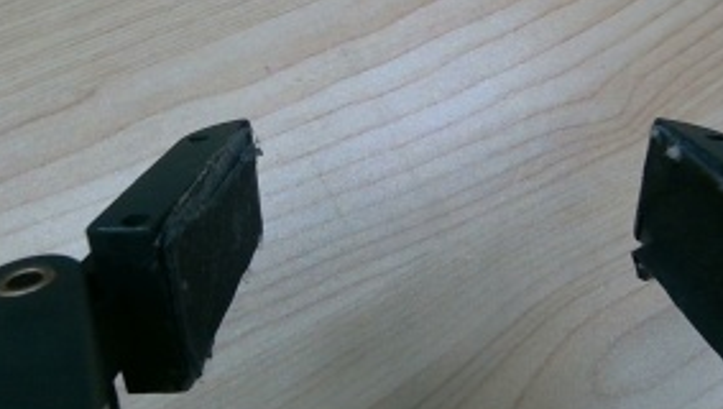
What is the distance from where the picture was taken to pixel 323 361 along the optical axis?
0.128 metres

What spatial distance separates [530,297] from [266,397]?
6.4 centimetres

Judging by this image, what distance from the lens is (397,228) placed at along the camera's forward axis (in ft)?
0.455

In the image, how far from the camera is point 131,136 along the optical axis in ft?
0.511

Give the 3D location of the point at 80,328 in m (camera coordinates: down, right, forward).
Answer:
(0.013, -0.030, 0.064)

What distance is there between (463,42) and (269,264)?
84mm

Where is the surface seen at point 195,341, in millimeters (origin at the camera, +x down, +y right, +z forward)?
(19, -23, 81)

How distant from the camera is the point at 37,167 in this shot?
0.154 m

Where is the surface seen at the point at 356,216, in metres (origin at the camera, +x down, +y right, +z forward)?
(0.003, -0.001, 0.141)

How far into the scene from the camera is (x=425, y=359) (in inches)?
4.97

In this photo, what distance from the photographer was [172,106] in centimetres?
15.8

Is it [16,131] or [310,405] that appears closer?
[310,405]

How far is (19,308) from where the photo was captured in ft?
0.221

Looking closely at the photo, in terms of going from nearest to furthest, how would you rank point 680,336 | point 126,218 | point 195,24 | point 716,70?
1. point 126,218
2. point 680,336
3. point 716,70
4. point 195,24

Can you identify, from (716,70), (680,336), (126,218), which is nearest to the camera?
(126,218)

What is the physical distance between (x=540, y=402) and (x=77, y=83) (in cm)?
15.0

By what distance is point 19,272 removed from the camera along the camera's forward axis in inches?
2.89

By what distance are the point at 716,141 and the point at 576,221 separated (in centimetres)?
5.6

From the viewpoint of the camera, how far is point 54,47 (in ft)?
0.559

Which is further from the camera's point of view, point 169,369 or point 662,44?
point 662,44

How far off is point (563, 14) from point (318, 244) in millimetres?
101

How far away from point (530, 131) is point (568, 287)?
4.3 centimetres

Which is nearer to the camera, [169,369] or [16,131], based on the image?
[169,369]
